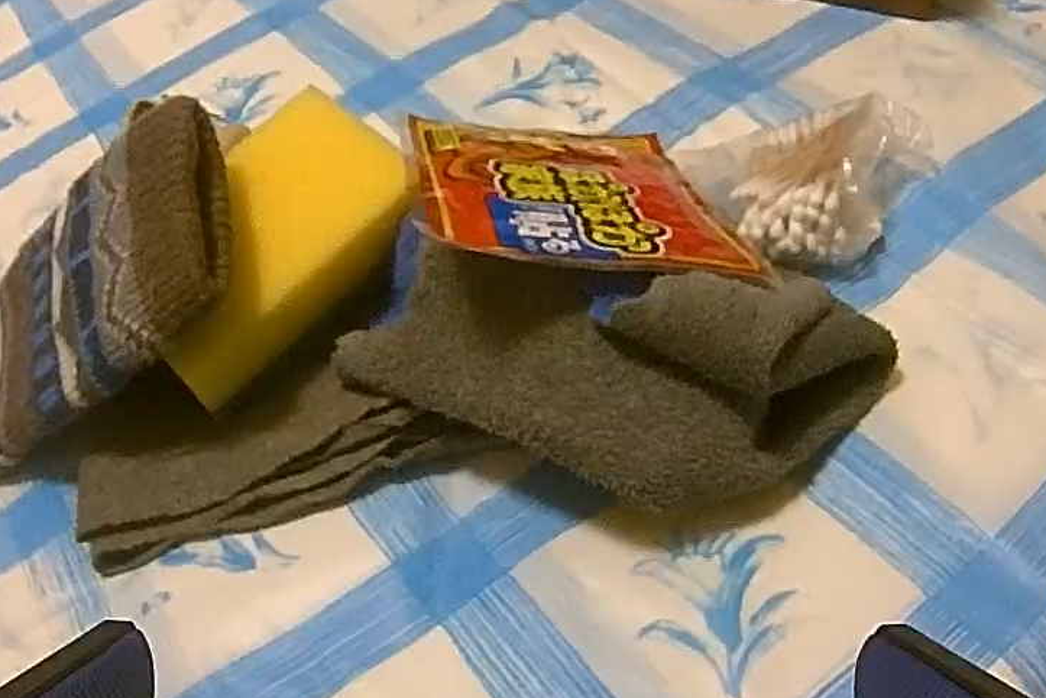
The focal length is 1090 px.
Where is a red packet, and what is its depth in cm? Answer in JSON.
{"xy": [559, 199], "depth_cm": 34.7}
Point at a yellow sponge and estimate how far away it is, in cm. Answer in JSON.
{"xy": [317, 184], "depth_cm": 36.9}
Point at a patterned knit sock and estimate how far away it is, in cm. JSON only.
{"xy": [100, 290], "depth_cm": 34.2}
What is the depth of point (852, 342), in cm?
31.8
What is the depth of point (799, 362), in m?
0.30
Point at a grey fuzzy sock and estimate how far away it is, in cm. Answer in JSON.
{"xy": [703, 387], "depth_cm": 30.7}
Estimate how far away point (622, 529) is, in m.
0.32
